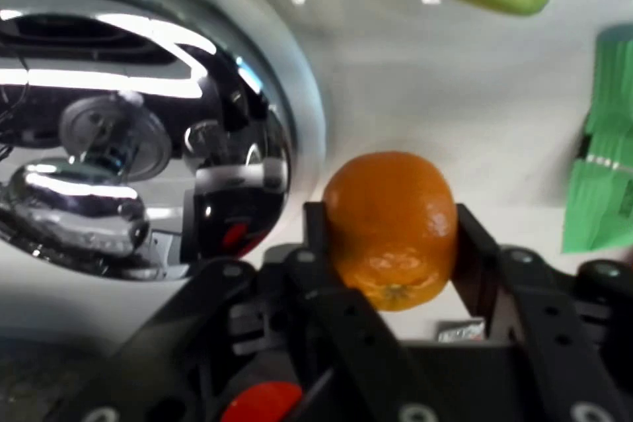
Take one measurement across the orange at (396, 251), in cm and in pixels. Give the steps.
Physical span: about 5.0 cm
Opposite edges: (382, 152), (405, 310)
Span in pixels = sqrt((405 - 382)^2 + (310 - 152)^2) = 160 px
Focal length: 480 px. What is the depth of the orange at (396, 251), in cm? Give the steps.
Depth = focal length * physical span / span in pixels = 480 * 5.0 / 160 = 15.0 cm
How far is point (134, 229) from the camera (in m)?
0.171
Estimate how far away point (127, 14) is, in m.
0.128
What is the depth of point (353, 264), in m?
0.146
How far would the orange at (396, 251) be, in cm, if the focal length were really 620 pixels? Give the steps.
Depth = focal length * physical span / span in pixels = 620 * 5.0 / 160 = 19.4 cm
